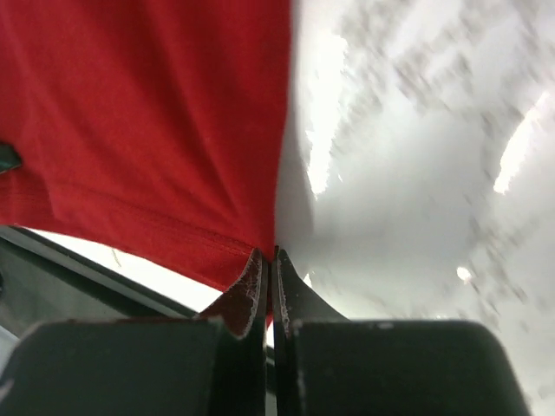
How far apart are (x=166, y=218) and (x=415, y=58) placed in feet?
0.43

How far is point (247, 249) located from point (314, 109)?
0.07m

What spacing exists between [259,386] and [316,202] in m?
0.08

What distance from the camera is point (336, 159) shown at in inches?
4.87

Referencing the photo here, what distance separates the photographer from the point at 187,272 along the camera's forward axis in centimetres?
17.8

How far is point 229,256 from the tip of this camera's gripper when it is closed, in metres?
0.02

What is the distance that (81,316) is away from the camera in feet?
0.88

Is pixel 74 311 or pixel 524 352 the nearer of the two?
pixel 524 352

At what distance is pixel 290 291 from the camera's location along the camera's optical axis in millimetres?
94

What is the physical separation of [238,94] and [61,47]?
10.0cm

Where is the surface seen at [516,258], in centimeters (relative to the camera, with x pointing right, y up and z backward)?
(7.7, -1.6, -10.7)

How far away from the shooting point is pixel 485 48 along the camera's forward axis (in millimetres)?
92

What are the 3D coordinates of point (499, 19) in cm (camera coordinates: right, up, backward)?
(5.9, 5.0, -8.8)

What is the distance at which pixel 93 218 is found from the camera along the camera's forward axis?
7.75 inches

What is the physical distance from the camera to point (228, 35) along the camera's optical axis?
4.71 inches

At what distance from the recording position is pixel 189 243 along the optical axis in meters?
0.17

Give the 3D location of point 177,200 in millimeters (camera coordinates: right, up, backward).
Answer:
(-47, 4, -161)

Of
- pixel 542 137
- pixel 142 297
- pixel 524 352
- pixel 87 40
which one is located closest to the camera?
pixel 542 137

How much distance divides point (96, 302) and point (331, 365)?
0.26 m

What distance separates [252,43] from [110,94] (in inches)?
3.13

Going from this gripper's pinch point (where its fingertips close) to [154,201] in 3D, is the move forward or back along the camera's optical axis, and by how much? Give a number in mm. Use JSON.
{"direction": "forward", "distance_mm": 20}

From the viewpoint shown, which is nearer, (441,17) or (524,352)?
(441,17)

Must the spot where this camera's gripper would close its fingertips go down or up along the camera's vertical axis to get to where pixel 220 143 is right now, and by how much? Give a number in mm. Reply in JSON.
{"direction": "up", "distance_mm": 47}

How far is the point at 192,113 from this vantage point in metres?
0.14

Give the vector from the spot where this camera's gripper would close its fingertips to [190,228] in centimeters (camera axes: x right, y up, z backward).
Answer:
(-4.0, 1.1, -1.7)

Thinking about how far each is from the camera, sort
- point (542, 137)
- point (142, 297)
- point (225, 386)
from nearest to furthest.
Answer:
point (225, 386) → point (542, 137) → point (142, 297)

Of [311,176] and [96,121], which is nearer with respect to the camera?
[311,176]
